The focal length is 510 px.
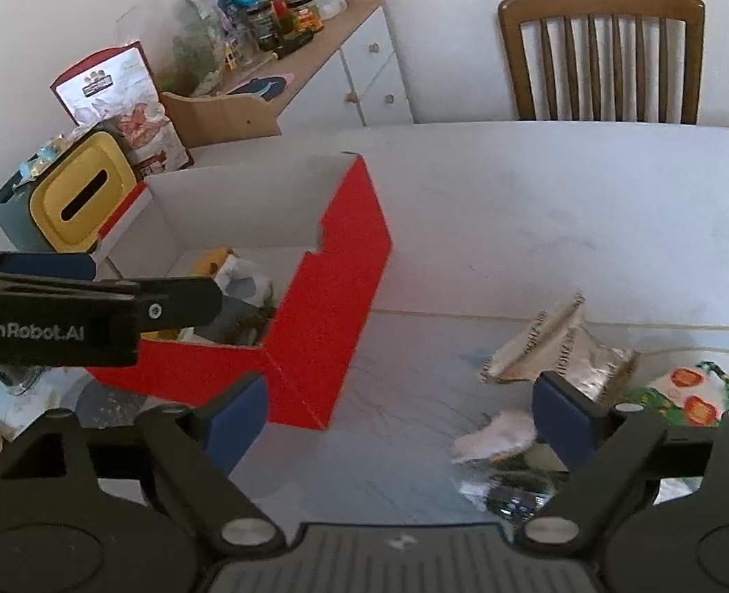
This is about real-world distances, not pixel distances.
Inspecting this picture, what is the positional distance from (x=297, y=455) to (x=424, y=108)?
3.774ft

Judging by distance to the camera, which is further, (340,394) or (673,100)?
(673,100)

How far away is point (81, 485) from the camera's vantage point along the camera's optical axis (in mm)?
63

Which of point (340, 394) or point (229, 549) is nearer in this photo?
point (229, 549)

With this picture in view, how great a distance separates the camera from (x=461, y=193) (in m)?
0.529

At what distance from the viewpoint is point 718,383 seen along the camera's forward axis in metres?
0.266

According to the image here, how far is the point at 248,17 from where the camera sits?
96.4cm

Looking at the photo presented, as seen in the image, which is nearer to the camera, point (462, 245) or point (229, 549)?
point (229, 549)

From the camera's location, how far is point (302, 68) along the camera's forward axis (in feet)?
2.843

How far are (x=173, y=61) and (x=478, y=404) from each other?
851 millimetres

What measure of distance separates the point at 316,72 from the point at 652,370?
763 millimetres

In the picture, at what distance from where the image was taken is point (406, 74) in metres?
1.259

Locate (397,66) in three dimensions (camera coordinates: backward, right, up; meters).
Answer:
(-1.199, 0.077, 0.572)

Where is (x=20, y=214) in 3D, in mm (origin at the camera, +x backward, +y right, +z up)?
(-573, -462, 98)

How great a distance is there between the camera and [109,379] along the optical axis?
0.465 m

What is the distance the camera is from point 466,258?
463 millimetres

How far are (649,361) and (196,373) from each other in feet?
1.086
